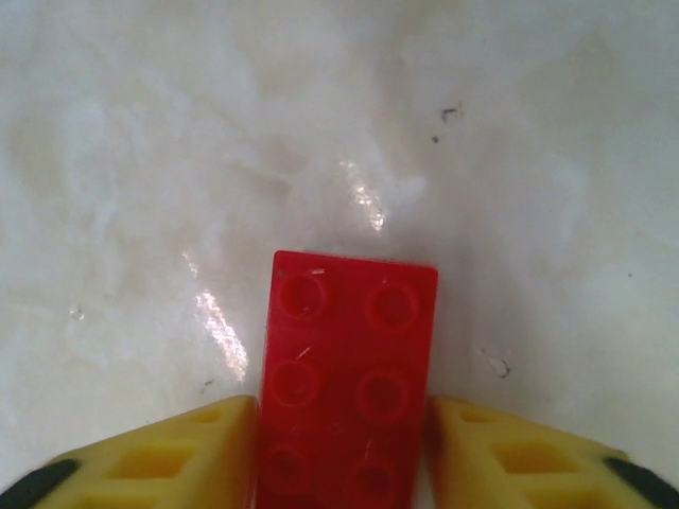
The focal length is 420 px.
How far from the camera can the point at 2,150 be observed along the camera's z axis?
0.11m

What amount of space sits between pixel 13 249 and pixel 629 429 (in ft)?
0.52

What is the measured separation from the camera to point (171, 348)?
105mm

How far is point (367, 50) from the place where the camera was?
0.10 metres

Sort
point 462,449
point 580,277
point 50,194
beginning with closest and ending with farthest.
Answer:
point 462,449
point 580,277
point 50,194

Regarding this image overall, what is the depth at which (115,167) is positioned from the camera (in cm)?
10.7

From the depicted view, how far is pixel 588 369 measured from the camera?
0.294 feet

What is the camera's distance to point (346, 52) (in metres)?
0.10

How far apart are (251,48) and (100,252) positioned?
6.5cm

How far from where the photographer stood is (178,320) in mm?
105

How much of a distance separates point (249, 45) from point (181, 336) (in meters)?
0.07

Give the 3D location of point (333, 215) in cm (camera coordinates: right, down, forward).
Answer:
(-0.1, -1.0, 9.8)

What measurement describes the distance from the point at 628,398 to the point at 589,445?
0.03m

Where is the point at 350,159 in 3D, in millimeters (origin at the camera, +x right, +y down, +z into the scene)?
(3, -23, 98)

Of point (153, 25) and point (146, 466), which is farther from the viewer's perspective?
point (153, 25)

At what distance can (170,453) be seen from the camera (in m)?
0.07

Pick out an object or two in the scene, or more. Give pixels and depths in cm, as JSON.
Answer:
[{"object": "red lego", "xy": [348, 361], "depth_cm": 7.8}]

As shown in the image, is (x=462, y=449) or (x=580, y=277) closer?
(x=462, y=449)
